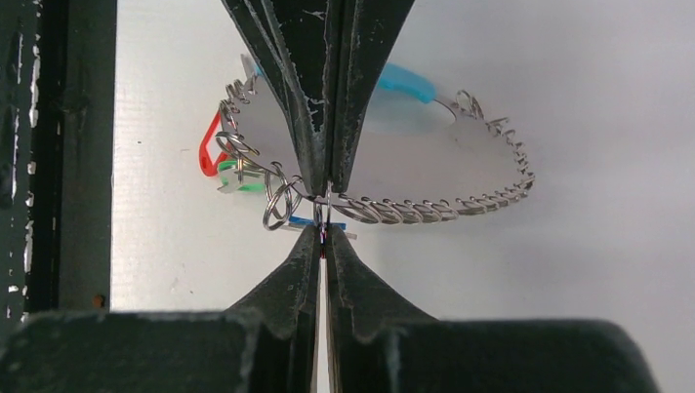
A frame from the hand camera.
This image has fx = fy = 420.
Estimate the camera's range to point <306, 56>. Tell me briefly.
Maybe 9.9 cm.
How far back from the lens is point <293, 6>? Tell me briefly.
Around 8.9 cm.
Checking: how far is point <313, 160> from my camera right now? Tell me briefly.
Estimated at 12.7 cm.
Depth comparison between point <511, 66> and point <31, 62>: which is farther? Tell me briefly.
I'd go with point <511, 66>.
